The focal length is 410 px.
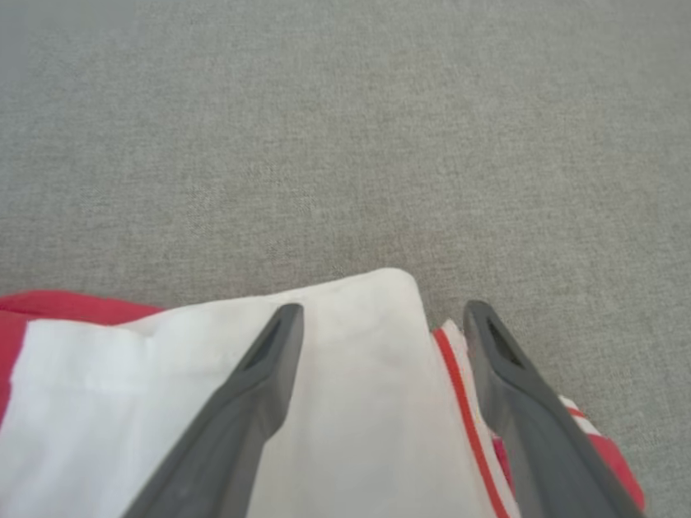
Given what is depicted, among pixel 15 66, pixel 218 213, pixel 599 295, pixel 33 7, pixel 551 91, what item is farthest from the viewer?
pixel 33 7

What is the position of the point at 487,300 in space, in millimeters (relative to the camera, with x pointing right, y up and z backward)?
(59, -17, -161)

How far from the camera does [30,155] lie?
20.9 centimetres

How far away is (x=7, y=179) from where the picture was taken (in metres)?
0.203

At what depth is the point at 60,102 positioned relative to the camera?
225mm

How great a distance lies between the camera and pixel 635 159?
19.0cm

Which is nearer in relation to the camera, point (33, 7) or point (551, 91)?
point (551, 91)

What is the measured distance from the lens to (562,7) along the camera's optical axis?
9.76 inches

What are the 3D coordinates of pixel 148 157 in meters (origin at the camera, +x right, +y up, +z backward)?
(-0.089, 0.046, -0.202)

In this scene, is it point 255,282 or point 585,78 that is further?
point 585,78

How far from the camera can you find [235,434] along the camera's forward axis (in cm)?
7.3

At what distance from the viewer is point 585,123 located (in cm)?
20.1

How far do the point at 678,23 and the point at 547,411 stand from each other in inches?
12.17

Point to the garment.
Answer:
(356, 413)

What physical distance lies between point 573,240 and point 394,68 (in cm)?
12.8

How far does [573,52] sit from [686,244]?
0.128 metres

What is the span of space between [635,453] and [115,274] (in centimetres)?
21.8

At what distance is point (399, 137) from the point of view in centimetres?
19.9
